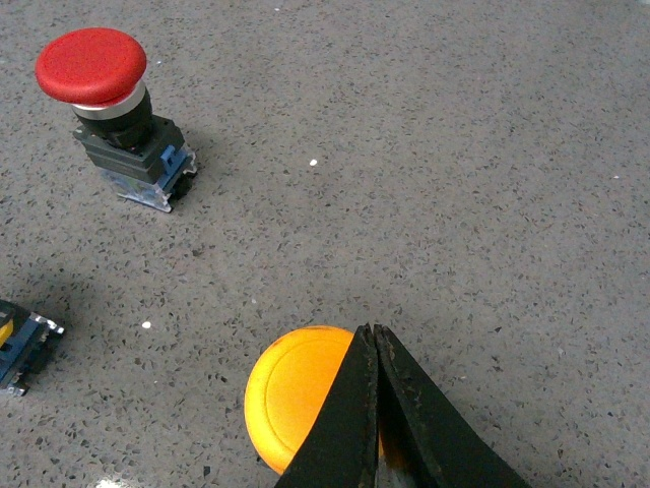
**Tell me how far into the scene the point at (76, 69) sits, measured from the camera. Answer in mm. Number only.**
142

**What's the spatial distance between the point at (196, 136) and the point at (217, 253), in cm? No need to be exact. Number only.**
8

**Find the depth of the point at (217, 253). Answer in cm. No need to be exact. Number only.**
20

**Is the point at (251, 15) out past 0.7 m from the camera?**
no

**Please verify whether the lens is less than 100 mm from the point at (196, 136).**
no

